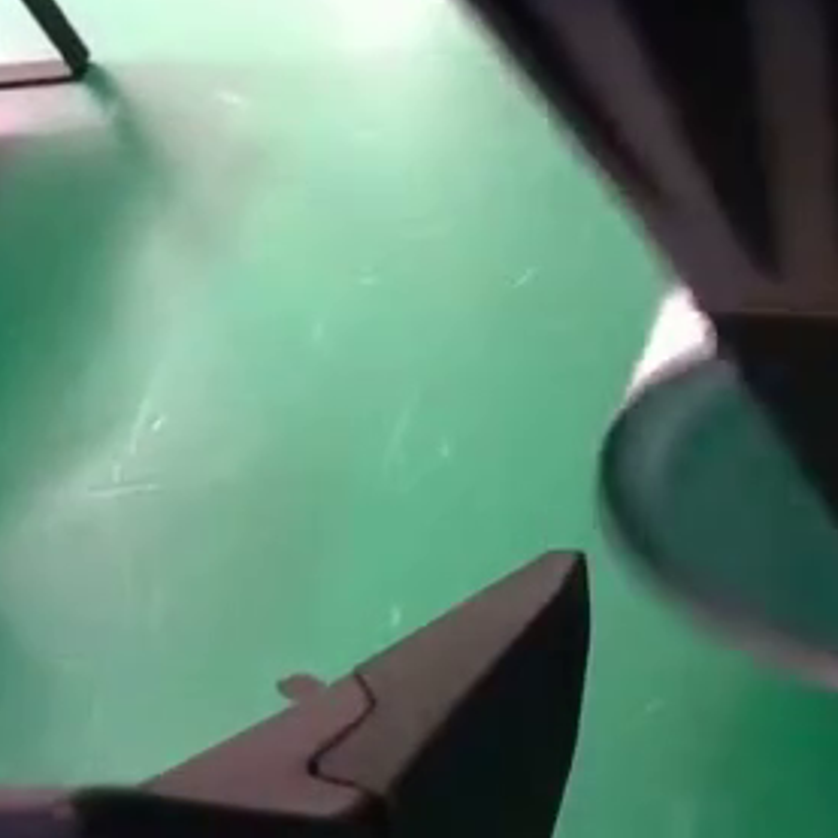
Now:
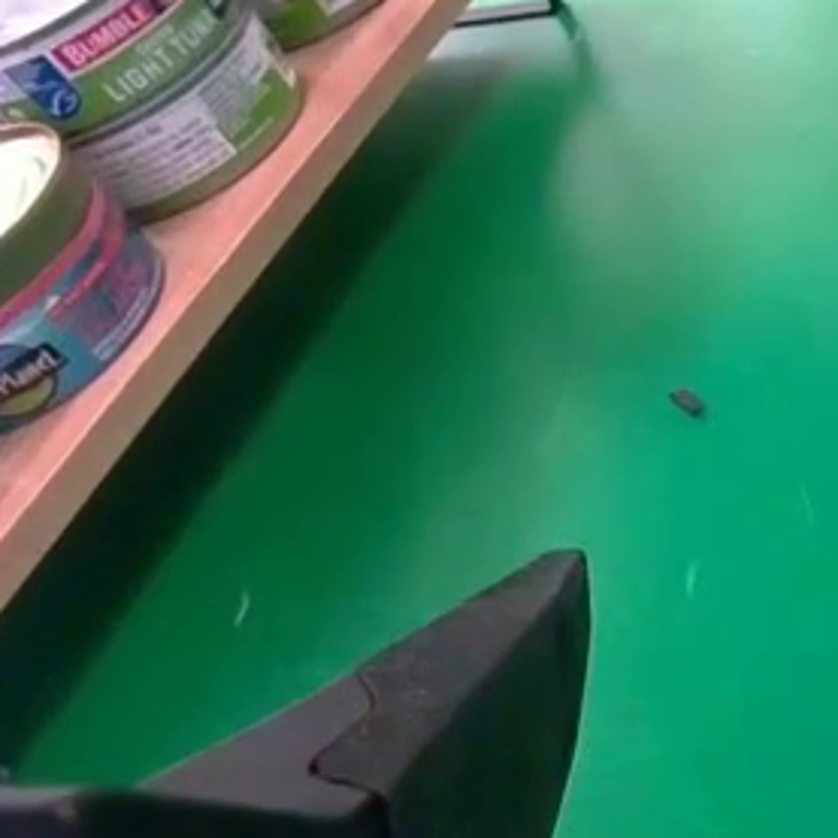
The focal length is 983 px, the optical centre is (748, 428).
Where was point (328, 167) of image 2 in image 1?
out of view
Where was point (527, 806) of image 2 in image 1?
on the gripper
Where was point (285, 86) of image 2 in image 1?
out of view
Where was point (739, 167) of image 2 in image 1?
[372, 292]
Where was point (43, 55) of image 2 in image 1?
out of view
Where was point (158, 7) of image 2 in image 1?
out of view
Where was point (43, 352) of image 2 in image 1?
out of view
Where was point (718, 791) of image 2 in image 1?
out of view
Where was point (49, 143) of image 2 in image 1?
out of view
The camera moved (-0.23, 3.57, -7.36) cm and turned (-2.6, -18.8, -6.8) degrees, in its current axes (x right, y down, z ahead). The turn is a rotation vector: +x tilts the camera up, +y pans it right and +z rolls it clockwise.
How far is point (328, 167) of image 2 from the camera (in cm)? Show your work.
In image 1: out of view, so can't triangulate
Depth by eye ≈ 32.0 cm
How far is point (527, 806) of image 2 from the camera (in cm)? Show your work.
In image 1: it moves with the camera, so can't triangulate
Depth by eye ≈ 8.5 cm
